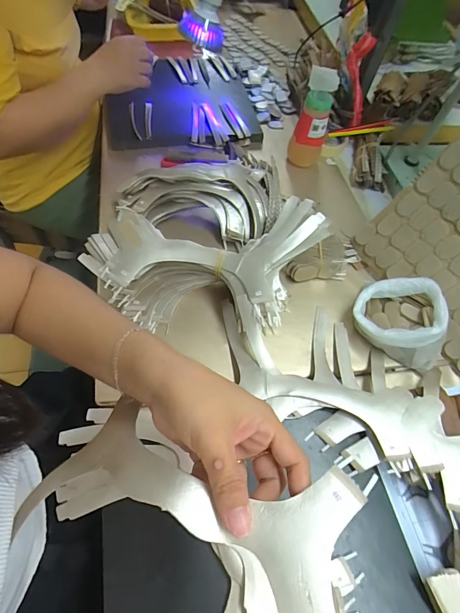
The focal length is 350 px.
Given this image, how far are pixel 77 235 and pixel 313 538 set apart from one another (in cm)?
81.2

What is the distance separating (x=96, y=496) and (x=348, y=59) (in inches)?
32.33

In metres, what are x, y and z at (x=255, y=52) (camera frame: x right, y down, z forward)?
(0.067, -0.667, 0.928)

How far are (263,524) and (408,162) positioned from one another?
2.372ft

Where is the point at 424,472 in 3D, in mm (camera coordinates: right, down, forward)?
(208, 178, 377)

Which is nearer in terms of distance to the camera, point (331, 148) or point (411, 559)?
point (411, 559)

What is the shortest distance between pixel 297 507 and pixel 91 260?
454 mm

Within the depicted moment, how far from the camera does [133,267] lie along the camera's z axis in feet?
1.508

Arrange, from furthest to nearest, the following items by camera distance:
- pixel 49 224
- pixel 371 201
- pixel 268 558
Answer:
pixel 49 224
pixel 371 201
pixel 268 558

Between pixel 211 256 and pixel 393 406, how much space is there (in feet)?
0.981

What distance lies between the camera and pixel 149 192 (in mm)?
582

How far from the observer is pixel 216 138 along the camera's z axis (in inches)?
27.62

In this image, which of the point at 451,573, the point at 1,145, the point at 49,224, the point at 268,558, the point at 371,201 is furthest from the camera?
the point at 49,224

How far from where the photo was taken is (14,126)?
59.8 centimetres

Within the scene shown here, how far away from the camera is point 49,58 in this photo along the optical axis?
62.3 cm

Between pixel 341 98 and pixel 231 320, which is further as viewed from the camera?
pixel 341 98

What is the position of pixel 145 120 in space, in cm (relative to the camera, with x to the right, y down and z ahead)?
(-17.5, -38.2, 72.6)

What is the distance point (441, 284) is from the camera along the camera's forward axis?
50.4 cm

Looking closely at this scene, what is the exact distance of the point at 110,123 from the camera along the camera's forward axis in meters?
0.705

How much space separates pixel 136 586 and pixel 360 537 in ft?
0.755

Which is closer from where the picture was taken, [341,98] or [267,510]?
[267,510]

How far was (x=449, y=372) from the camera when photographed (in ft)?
1.651

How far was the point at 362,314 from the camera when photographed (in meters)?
0.490
